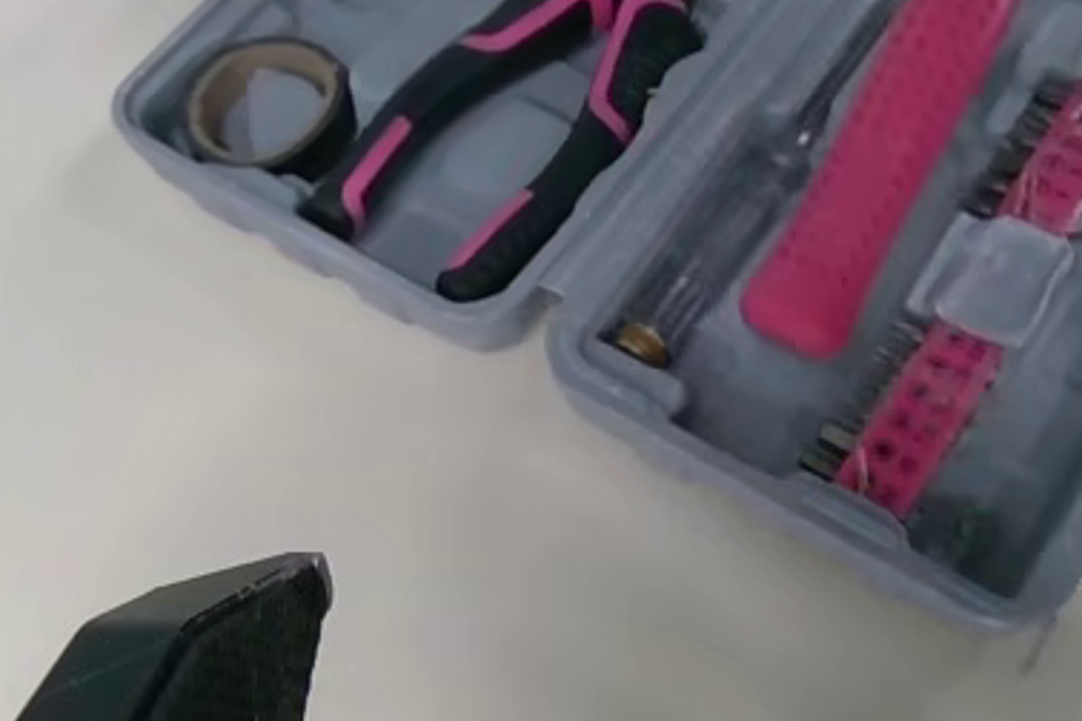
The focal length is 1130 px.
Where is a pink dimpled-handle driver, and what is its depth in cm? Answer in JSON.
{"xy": [805, 298], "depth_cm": 24.4}
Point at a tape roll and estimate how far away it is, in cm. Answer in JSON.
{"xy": [221, 84], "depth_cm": 28.6}
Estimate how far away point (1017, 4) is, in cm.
26.9
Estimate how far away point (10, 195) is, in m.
0.286
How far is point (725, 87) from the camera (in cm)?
27.2
